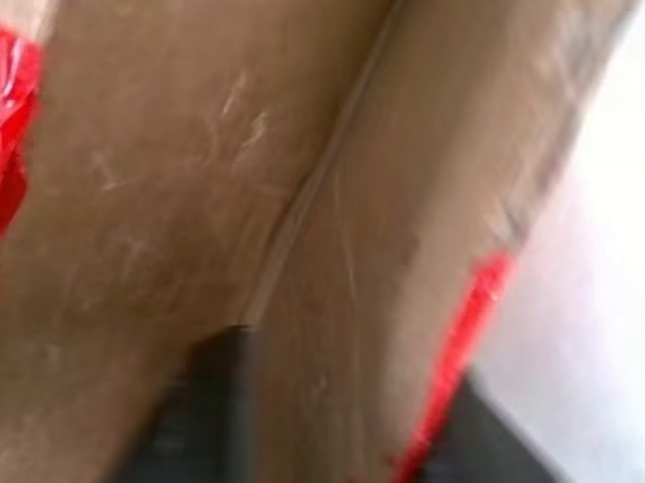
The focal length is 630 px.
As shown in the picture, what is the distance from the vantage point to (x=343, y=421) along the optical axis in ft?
0.227

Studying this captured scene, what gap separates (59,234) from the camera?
0.227 feet

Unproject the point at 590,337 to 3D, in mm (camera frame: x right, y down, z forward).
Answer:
(41, 15, 97)

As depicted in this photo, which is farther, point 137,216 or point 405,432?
point 137,216

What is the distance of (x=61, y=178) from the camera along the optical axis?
0.067 meters

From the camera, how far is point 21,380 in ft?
0.244

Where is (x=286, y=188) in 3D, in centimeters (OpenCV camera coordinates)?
(-0.6, -0.8, 10.0)

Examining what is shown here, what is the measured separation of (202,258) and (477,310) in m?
0.046

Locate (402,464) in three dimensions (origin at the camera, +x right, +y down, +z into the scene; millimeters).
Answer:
(8, 22, 60)

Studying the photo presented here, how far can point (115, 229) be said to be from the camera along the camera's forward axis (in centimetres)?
7.7

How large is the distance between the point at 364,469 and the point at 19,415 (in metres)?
0.046

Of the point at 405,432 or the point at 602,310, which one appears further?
the point at 602,310

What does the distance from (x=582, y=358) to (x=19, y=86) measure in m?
0.086

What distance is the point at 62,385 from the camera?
80 mm

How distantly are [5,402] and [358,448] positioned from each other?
0.045 metres

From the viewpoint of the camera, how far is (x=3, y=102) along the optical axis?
0.060 meters

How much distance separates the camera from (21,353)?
0.236 feet

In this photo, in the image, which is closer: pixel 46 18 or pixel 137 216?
pixel 46 18

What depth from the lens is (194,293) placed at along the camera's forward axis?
92 millimetres

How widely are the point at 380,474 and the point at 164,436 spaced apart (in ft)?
0.073

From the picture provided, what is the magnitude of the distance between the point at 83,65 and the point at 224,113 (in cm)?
2.6
